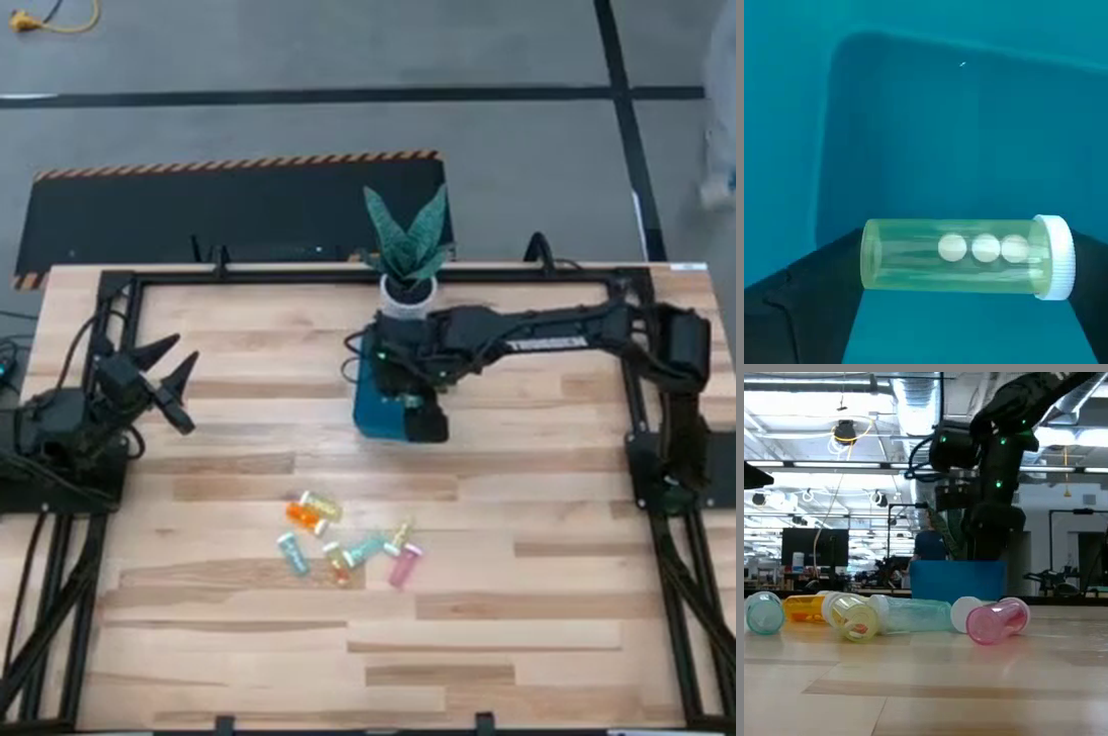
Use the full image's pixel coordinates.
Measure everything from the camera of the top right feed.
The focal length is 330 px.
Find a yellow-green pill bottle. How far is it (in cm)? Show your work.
Position in the image: (960, 256)
Opposite edges: (966, 291), (970, 221)
Size in pixels = √((970 − 966)² + (291 − 221)²) = 70 px
Actual size ≈ 2.1 cm
Depth = focal length × actual size ÷ size in pixels = 330 × 2.1 ÷ 70 = 9.9 cm
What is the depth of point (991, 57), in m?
0.149
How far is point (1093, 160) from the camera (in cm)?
16.0
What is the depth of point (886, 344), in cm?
16.0
